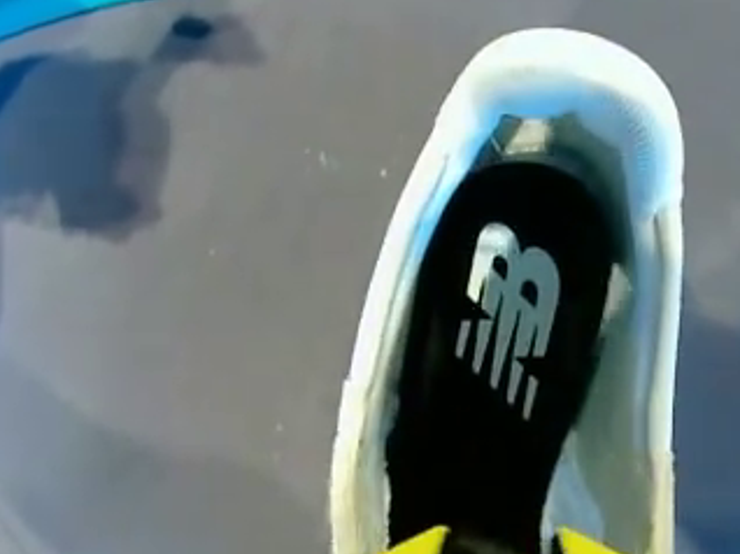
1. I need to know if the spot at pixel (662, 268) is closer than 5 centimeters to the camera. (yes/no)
No
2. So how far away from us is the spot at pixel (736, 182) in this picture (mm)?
Around 163 millimeters.
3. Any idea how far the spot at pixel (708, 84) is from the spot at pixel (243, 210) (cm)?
roughly 21.4 centimeters
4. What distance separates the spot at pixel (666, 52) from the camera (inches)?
It's about 6.8 inches away.
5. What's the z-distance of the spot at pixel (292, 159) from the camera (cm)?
It's roughly 21.3 centimeters from the lens.
